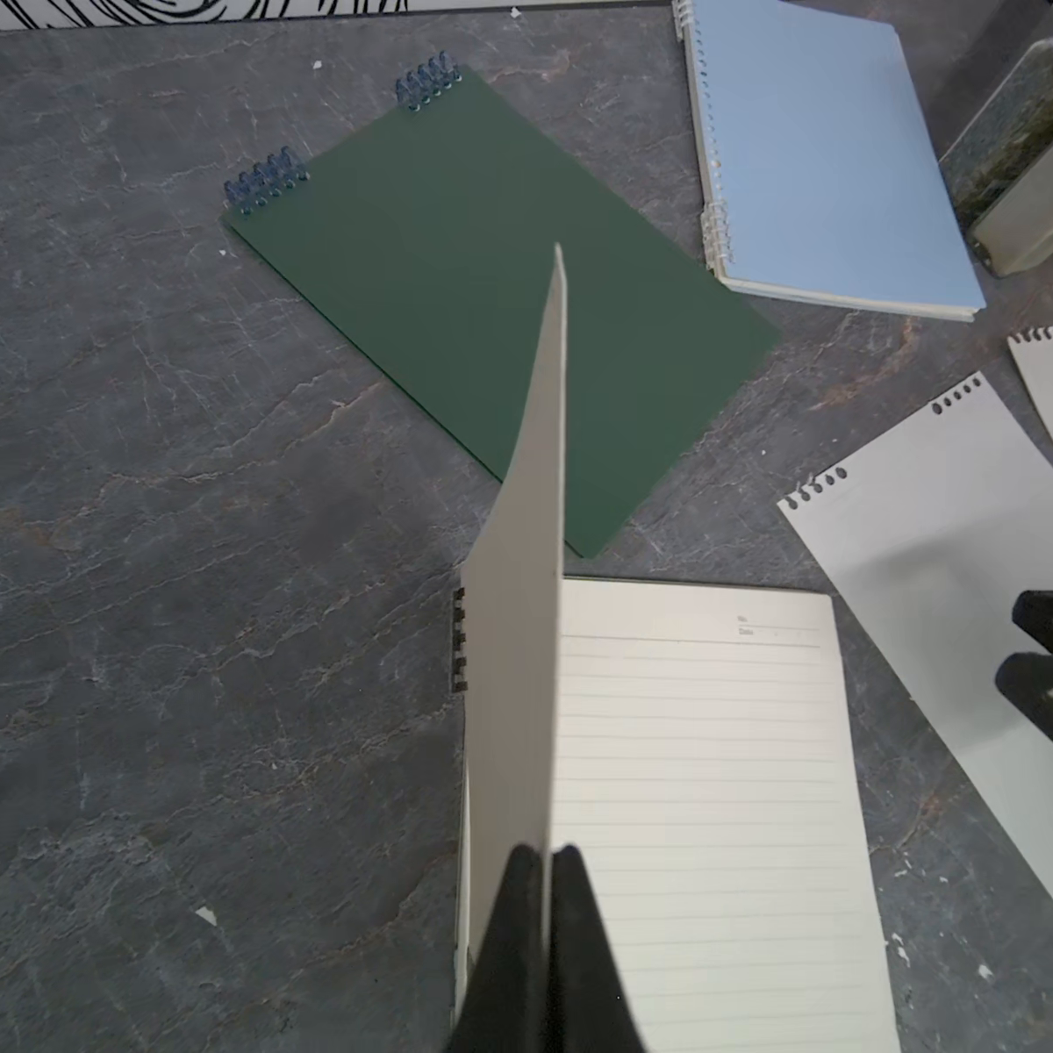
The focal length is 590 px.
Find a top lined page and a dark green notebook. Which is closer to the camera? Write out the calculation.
Top lined page: pixel (707, 809), depth ~ 26.1 cm
Dark green notebook: pixel (415, 235), depth ~ 33.6 cm
Comparison: 26.1 < 33.6
Closer: top lined page
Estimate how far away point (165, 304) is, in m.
0.298
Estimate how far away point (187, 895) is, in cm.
22.1
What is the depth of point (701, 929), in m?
0.245
